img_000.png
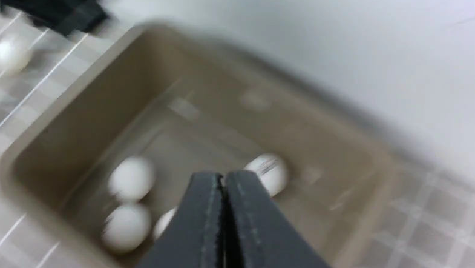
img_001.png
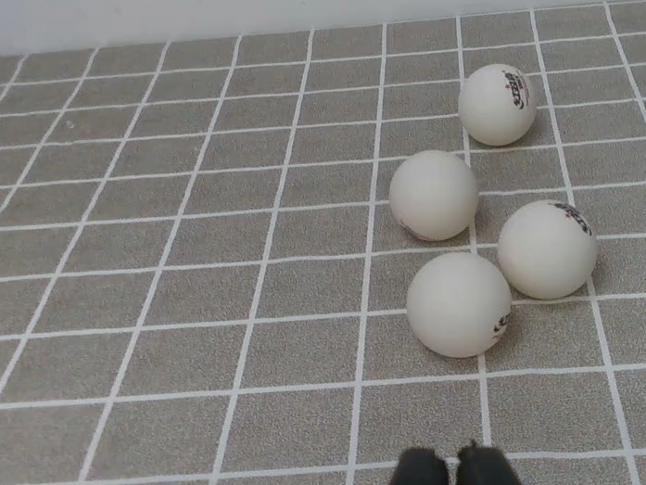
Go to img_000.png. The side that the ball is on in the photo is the left.
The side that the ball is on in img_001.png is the right.
